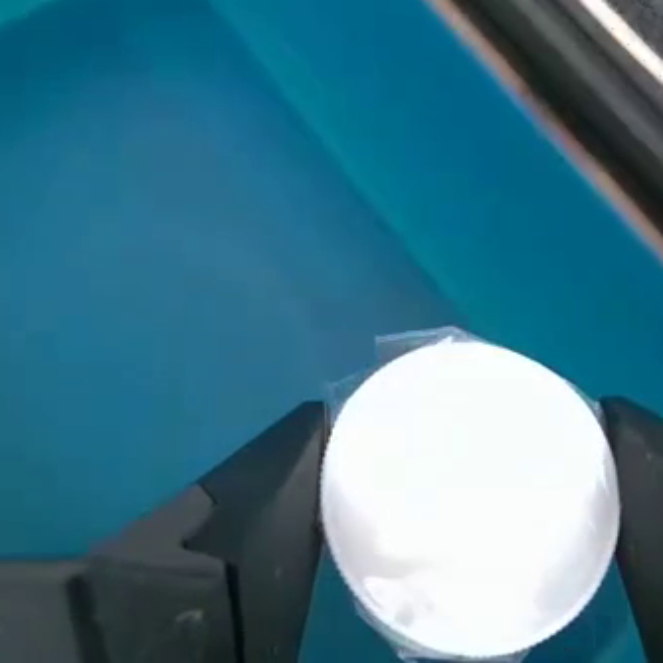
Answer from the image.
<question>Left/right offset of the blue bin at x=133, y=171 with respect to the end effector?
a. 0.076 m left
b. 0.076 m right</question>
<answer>a</answer>
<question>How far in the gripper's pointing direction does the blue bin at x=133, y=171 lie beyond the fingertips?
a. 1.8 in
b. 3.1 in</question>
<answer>b</answer>
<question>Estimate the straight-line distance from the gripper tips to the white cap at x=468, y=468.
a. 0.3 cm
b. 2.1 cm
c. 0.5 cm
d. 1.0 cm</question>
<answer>b</answer>
